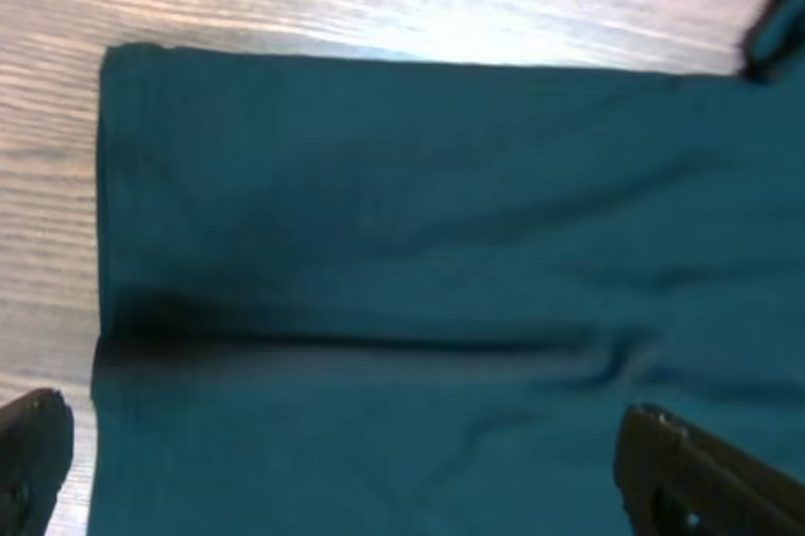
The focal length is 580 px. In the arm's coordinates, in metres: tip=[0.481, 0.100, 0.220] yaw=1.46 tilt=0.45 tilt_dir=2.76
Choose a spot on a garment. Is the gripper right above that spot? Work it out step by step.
Garment: pixel (444, 255)
Where the gripper would land: (291, 268)
Gap right in the picture ≈ 0.088 m
Gap up in the picture ≈ 0.007 m
Picture right, in the arm's axes = (cos(yaw), sin(yaw)) = (cos(1.46), sin(1.46)) = (0.111, 0.994)
Picture up, in the arm's axes = (-sin(yaw), cos(yaw)) = (-0.994, 0.111)
Move = gap right × picture right + gap up × picture up = 0.088 × (0.111, 0.994) + 0.007 × (-0.994, 0.111) = (0.003, 0.088) m
Goal = tip + move = (0.481, 0.100) + (0.003, 0.088) = (0.484, 0.188) m
Distance to move = √(0.003² + 0.088²) = 0.088 m
Lined up (within 0.02 m)? 0.088 ≥ 0.02, so no
